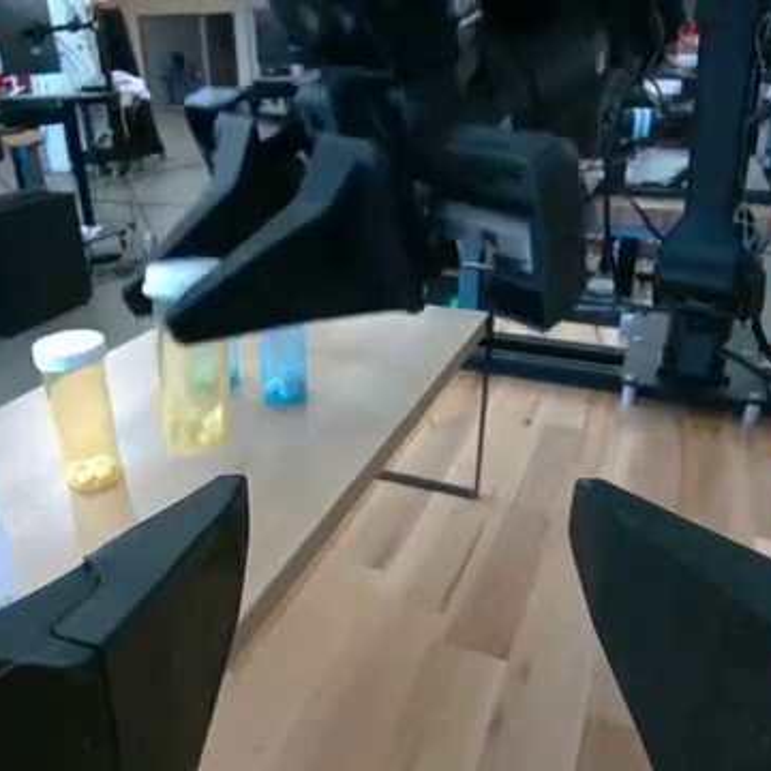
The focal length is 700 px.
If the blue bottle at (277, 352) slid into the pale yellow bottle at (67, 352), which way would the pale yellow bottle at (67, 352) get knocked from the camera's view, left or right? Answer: left
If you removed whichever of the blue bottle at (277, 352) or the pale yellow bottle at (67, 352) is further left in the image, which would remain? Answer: the blue bottle
